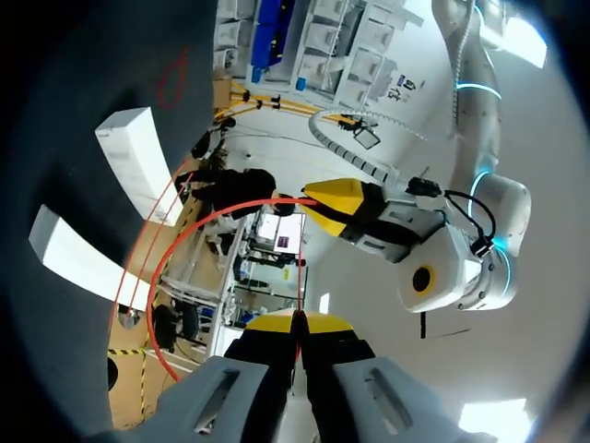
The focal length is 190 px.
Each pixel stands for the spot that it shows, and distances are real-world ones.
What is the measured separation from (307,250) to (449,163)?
4421mm

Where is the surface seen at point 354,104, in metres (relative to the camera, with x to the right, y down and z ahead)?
(0.518, -1.144, 1.536)

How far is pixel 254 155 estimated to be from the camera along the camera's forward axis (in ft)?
9.08

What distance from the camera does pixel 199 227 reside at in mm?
2447

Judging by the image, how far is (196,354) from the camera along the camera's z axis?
2.65m

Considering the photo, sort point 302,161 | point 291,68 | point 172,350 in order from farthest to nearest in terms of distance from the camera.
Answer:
1. point 302,161
2. point 172,350
3. point 291,68

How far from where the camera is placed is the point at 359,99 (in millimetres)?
1477

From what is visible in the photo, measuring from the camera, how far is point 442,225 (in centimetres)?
14.9

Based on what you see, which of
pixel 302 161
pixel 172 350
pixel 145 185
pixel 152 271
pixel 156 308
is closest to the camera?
pixel 145 185

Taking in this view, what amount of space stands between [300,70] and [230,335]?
8.476 feet

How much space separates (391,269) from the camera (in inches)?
90.75

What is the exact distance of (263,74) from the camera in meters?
1.50

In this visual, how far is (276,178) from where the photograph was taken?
3184 mm

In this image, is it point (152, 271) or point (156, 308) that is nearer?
point (156, 308)

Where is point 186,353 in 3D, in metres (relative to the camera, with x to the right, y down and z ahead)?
(-1.855, 2.089, 2.276)

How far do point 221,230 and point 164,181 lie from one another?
193.4cm

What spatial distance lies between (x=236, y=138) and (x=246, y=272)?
1.85 meters

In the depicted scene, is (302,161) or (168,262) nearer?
(168,262)

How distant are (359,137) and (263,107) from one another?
124.4cm

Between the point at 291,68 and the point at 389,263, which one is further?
the point at 389,263

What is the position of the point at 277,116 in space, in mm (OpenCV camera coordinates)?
(-276, -1372, 2174)

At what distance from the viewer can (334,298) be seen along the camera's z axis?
4025 mm

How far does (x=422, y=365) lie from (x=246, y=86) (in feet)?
10.13
